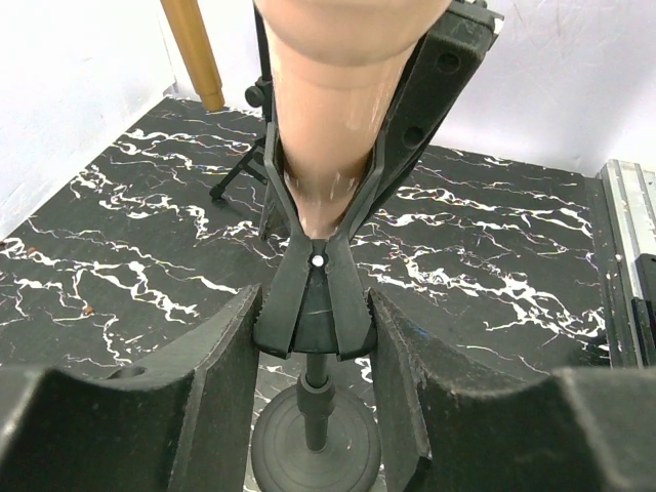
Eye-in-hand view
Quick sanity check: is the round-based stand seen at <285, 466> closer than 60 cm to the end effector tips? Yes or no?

yes

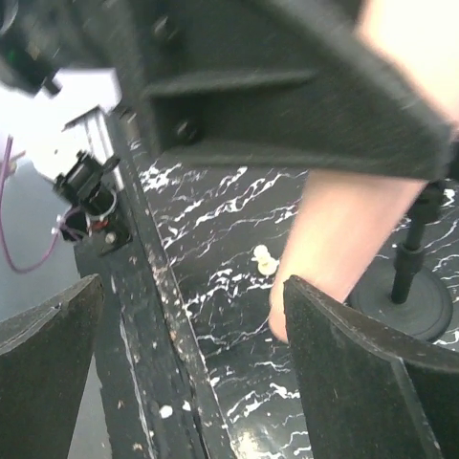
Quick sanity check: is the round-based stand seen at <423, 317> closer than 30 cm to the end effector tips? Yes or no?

no

